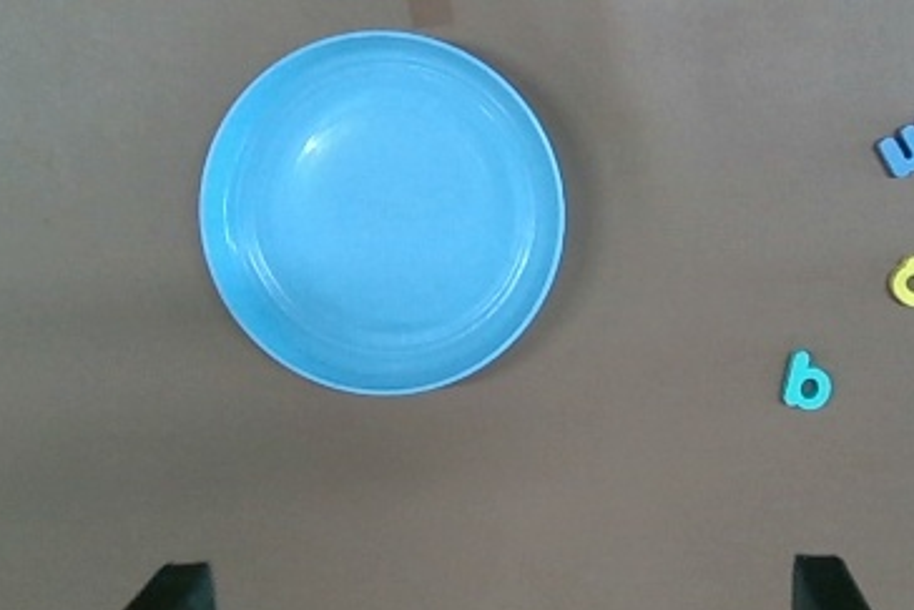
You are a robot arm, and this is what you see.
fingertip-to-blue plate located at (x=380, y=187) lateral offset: Left 96 mm
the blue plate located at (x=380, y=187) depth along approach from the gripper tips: 385 mm
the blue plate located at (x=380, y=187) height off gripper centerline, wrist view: Up 41 mm
